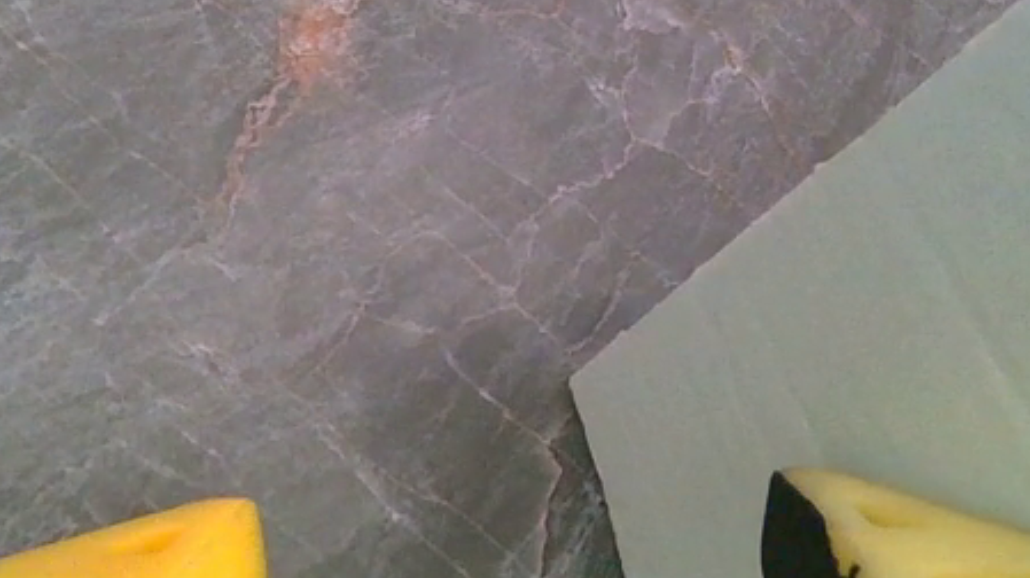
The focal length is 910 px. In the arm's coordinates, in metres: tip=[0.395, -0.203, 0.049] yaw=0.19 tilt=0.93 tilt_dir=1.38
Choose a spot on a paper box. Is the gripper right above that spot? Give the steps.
Paper box: pixel (971, 278)
Spot straight below the gripper: (396, 528)
Offset right in the picture ≈ 0.027 m
Offset up in the picture ≈ 0.019 m
Picture right, in the arm's axes = (cos(yaw), sin(yaw)) = (cos(0.19), sin(0.19)) = (0.982, 0.189)
Picture up, in the arm's axes = (-sin(yaw), cos(yaw)) = (-0.189, 0.982)
Move = offset right × picture right + offset up × picture up = 0.027 × (0.982, 0.189) + 0.019 × (-0.189, 0.982) = (0.023, 0.024) m
Target = tip + move = (0.395, -0.203) + (0.023, 0.024) = (0.418, -0.179) m
Distance to move = √(0.023² + 0.024²) = 0.033 m
Lined up (within 0.02 m)? 0.033 ≥ 0.02, so no
